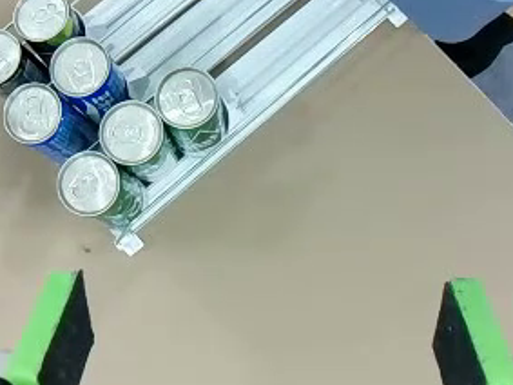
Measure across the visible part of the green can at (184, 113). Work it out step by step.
Real size ~ 4.7 cm
Opposite edges: (166, 123), (219, 96)
Apparent size = sqrt((219 - 166)**2 + (123 - 96)**2) = 59 px
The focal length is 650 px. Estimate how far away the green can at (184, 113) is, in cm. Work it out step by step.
Depth = focal length * real size / apparent size = 650 * 4.7 / 59 = 51.8 cm
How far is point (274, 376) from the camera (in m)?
0.598
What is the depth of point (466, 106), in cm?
65.9
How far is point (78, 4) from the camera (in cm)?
68.9
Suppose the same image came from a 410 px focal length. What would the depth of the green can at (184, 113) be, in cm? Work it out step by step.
Depth = focal length * real size / apparent size = 410 * 4.7 / 59 = 32.7 cm
